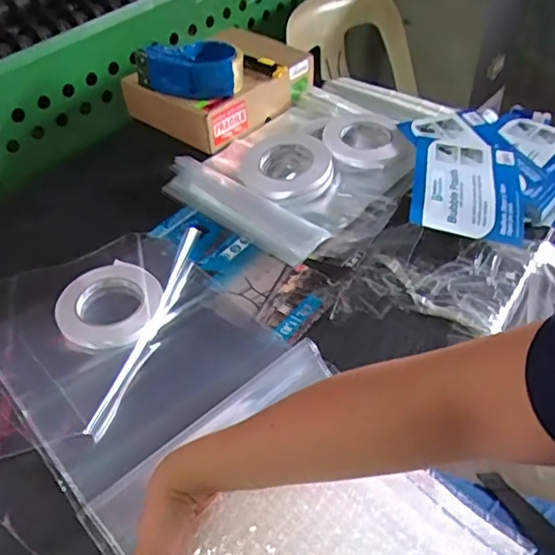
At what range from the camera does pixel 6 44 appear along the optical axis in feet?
2.936

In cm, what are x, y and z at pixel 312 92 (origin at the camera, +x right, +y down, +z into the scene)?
(6.2, -32.5, 99.8)

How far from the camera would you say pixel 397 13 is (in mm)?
1329

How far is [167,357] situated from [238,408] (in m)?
0.118

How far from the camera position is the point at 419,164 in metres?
0.802

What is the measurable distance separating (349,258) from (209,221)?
0.205 meters

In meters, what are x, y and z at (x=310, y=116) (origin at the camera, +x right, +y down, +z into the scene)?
(0.058, -0.281, 0.988)

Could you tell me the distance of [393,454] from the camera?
13.78 inches

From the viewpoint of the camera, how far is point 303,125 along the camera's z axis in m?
0.952

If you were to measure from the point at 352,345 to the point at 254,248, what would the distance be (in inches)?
7.68

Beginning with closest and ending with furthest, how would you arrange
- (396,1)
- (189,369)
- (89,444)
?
(89,444)
(189,369)
(396,1)

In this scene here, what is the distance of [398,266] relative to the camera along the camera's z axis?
0.712 m

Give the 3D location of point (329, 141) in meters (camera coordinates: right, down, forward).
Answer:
(0.079, -0.205, 0.857)

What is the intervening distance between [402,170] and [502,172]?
5.58 inches

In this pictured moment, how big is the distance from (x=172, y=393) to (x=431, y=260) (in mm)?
359

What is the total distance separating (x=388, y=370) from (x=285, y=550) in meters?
0.151

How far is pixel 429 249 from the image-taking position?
2.376 ft

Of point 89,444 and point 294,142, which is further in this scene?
point 294,142

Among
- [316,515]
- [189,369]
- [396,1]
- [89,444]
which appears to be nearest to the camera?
[316,515]

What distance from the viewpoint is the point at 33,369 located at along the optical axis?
62.4 centimetres

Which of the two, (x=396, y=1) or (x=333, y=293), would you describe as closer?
(x=333, y=293)

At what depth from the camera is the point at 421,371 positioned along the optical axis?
338mm

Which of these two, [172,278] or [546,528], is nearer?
[546,528]
